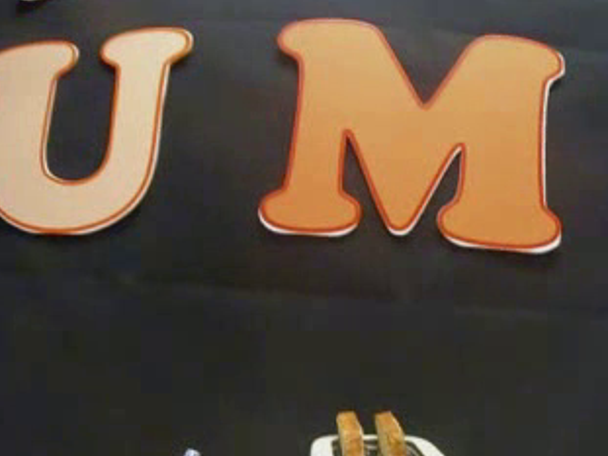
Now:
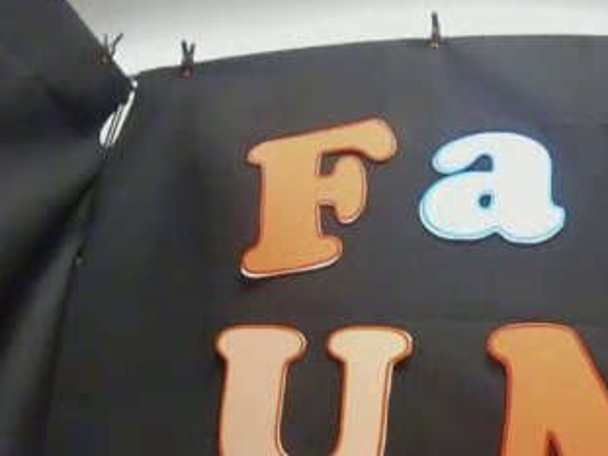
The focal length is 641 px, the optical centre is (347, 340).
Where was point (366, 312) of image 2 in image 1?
[146, 18]
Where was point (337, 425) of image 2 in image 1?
[107, 135]
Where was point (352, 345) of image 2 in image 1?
[127, 49]
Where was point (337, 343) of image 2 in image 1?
[110, 49]
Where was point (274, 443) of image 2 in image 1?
[39, 163]
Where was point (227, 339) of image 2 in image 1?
out of view
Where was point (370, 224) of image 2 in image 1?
out of view
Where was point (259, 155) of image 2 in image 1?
out of view
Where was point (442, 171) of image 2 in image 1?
out of view
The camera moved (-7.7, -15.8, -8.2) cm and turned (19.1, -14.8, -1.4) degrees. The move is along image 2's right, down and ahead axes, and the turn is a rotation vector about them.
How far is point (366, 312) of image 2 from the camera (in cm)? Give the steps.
Match in image 1: (146, 18)
Lens distortion: too large to triangulate
Depth by eye ~ 93.0 cm
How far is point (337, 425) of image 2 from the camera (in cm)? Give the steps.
Match in image 1: (107, 135)
Lens distortion: too large to triangulate
Depth by eye ~ 87.2 cm
